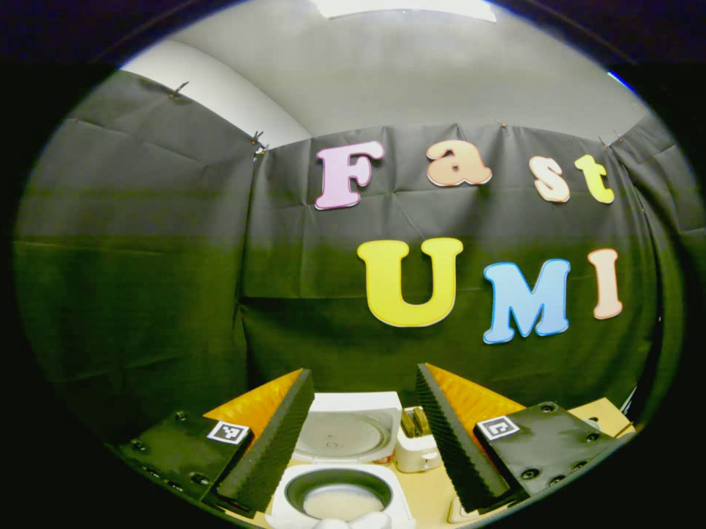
The camera sees the spot at (x=366, y=98) at a depth of 74.5 inches.
In the real scene, the spot at (x=240, y=411) and the spot at (x=516, y=321) are separated by 34.6 inches, point to point.
The spot at (x=235, y=178) and the spot at (x=240, y=411) differ in depth, and the closer of them is the spot at (x=240, y=411).
The distance between the lens and the spot at (x=450, y=212) is 30.6 inches.
The distance between the lens and the spot at (x=247, y=380) is 32.9 inches.
